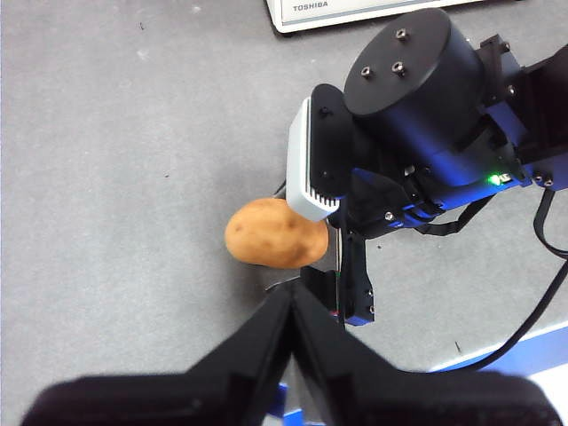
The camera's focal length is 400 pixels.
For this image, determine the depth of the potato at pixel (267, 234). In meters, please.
It's roughly 0.300 m from the lens.
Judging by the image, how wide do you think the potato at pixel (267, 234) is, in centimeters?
Around 5.5 cm, I'd say.
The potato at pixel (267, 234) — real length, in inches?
That's around 3.2 in.
